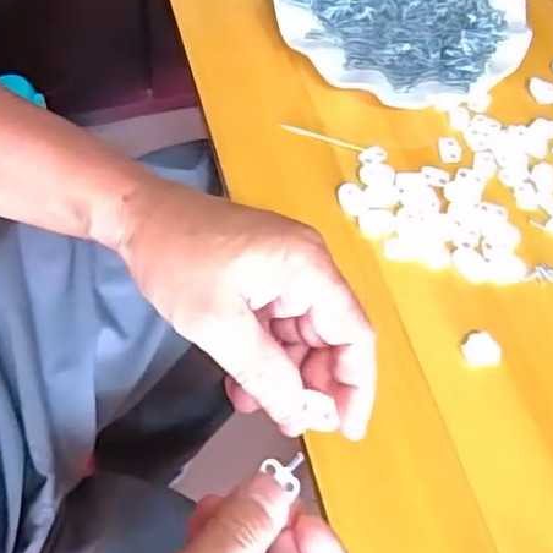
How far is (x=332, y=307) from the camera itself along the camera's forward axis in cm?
30.3

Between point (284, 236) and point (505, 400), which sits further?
point (505, 400)

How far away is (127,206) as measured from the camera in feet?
1.001

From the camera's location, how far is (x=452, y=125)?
0.477 m

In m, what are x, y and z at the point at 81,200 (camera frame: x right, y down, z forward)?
(-0.090, -0.036, 0.310)

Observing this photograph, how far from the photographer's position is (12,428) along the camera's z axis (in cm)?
42.3

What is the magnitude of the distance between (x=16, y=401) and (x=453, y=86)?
0.348 meters

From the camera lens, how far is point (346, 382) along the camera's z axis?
1.010 feet

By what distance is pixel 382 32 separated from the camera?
48.8 centimetres

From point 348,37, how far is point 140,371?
282mm

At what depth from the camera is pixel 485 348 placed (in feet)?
1.320

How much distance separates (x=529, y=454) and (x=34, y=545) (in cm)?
27.3

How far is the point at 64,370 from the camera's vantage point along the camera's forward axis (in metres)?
0.461

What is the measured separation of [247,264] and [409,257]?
0.520 feet

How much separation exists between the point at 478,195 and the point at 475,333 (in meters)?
0.097

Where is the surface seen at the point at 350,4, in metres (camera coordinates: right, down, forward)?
(0.055, -0.204, 0.495)

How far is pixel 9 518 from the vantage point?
0.403m

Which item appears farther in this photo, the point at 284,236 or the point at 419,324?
the point at 419,324

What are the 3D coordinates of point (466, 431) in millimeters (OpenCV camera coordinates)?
(101, 80, 392)

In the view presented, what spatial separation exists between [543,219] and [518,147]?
0.055 metres
